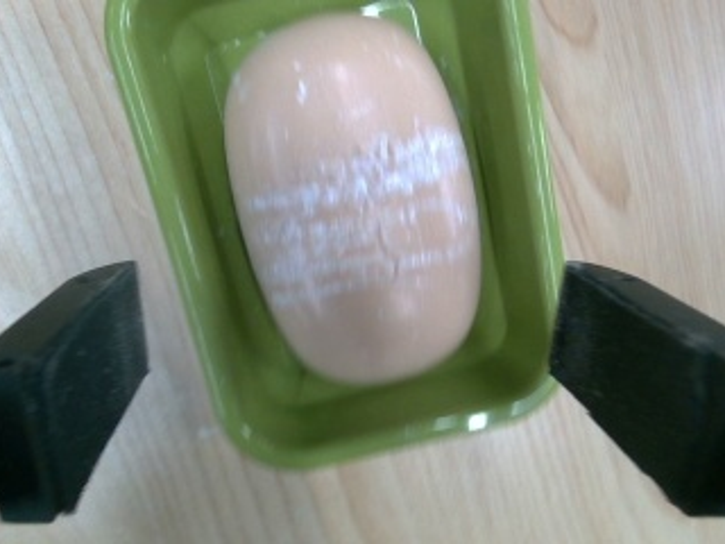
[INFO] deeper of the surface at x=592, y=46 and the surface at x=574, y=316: the surface at x=592, y=46
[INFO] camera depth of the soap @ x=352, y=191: 107 millimeters
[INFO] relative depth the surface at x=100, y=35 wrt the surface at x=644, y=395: 54 millimeters
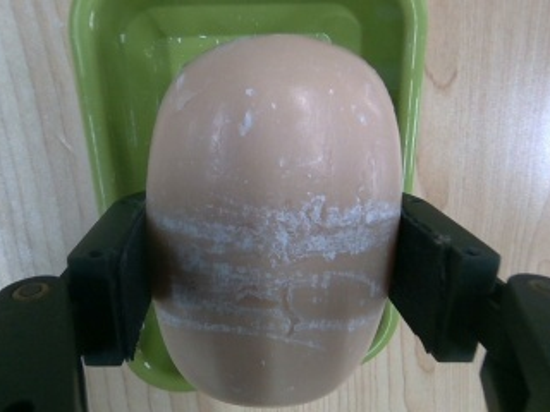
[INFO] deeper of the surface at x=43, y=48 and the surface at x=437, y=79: the surface at x=437, y=79
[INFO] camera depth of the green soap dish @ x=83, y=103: 89 millimeters
